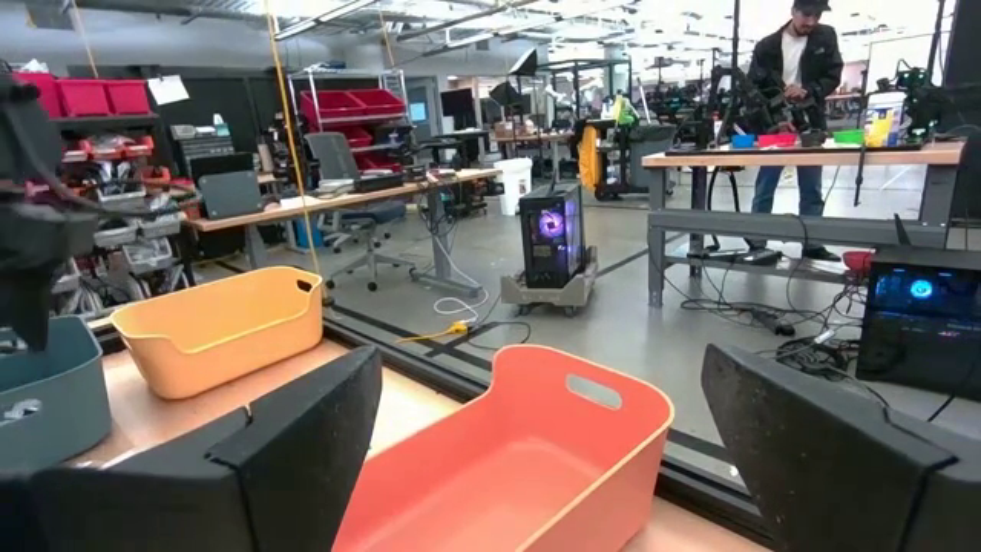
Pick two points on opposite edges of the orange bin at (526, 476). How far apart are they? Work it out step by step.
True size: about 16.4 cm
Edge pixels: (388, 448), (662, 448)
Size in pixels = 662 - 388 = 274 px
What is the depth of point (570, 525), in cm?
22.5
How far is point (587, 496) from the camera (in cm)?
22.8
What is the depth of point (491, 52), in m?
4.85
